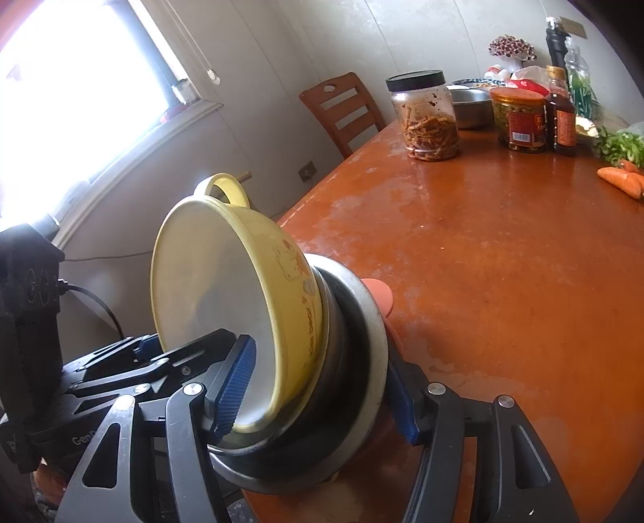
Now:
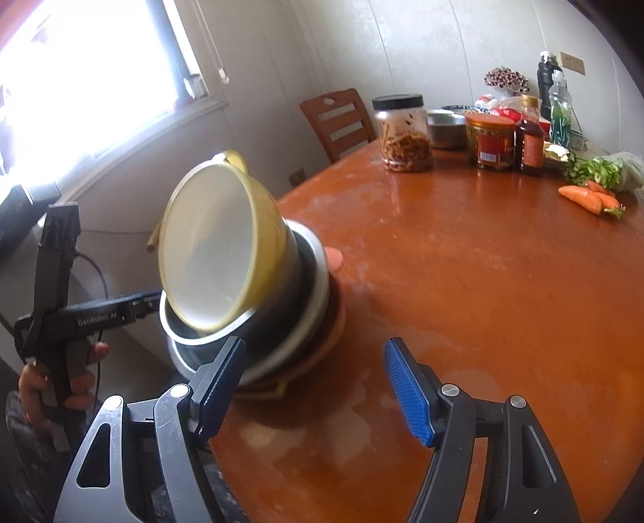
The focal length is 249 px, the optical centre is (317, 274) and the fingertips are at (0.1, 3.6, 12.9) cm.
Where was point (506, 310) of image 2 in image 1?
[575, 337]
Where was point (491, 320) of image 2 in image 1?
[563, 352]
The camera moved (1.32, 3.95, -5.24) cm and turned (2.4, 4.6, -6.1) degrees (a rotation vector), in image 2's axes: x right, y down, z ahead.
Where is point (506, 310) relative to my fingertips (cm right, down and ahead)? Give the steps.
In image 1: (575, 337)
Lens distortion: too large to triangulate
Estimated depth ≈ 16.6 cm
Right of the camera ≈ 16.2 cm
Down from the camera ≈ 3.0 cm
From the fingertips = (right, down, depth) - fingertips = (16.2, 3.0, 16.6) - (0.1, 3.6, 12.9) = (16.1, -0.6, 3.7) cm
If I closed now, would that point be between the fingertips? no
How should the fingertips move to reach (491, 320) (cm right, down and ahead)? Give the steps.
In image 1: (563, 352)
Lens distortion: too large to triangulate
Estimated depth ≈ 16.5 cm
Right of the camera ≈ 14.3 cm
Down from the camera ≈ 3.8 cm
From the fingertips = (right, down, depth) - fingertips = (14.3, 3.8, 16.5) - (0.1, 3.6, 12.9) = (14.2, 0.2, 3.6) cm
If I closed now, would that point be between the fingertips? no
